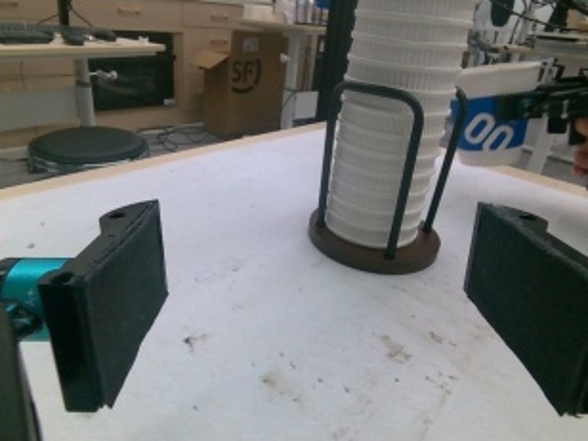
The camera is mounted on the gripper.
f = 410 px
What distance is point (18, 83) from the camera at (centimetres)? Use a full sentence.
The camera sees point (18, 83) at a depth of 181.7 centimetres.
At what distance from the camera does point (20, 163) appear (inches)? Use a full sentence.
Point (20, 163) lies at roughly 76.7 inches from the camera.
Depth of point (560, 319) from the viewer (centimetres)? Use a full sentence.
Along the camera's viewing axis, point (560, 319) is 7.6 centimetres out.
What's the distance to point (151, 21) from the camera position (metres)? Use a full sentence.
Seen from the camera, point (151, 21) lies at a depth of 2.437 metres.
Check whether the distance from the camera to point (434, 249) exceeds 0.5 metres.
nope
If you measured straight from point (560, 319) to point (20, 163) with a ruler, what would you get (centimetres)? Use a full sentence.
Point (560, 319) and point (20, 163) are 234.7 centimetres apart.
